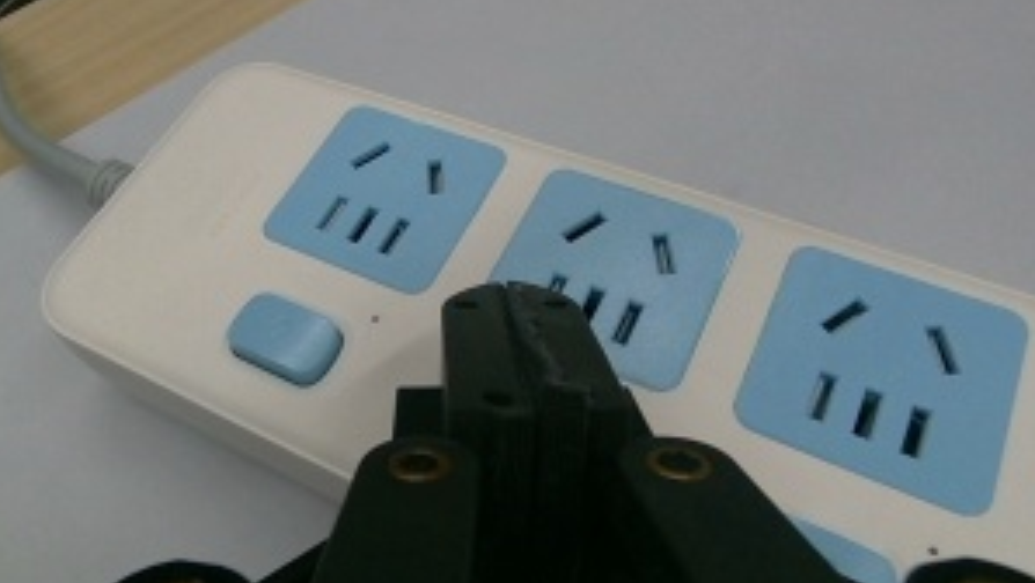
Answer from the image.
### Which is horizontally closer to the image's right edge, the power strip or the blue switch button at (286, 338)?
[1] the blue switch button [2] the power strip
[2] the power strip

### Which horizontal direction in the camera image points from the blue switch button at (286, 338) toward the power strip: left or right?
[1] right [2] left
[1] right

